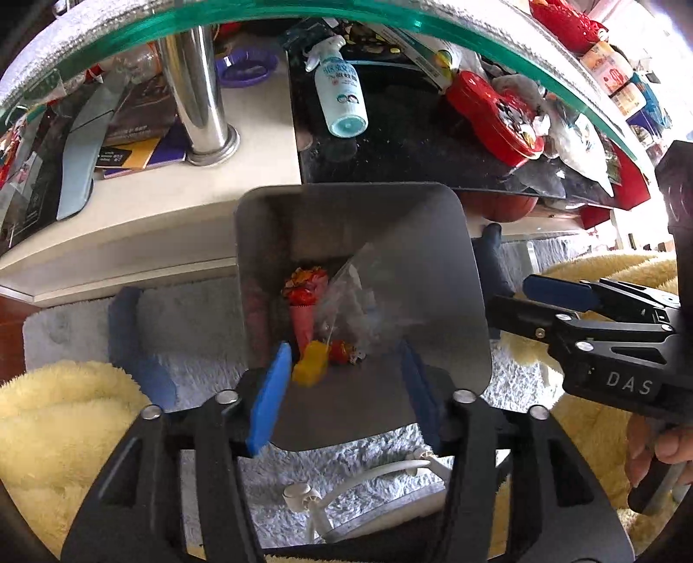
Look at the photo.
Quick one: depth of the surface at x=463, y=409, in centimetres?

It's 6.8 cm away.

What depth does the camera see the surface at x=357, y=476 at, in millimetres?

Roughly 309 mm.

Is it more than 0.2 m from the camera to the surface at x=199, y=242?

Yes.

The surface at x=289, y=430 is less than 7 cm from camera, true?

No.

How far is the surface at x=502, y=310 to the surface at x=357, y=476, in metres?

Somewhere around 0.334 m.

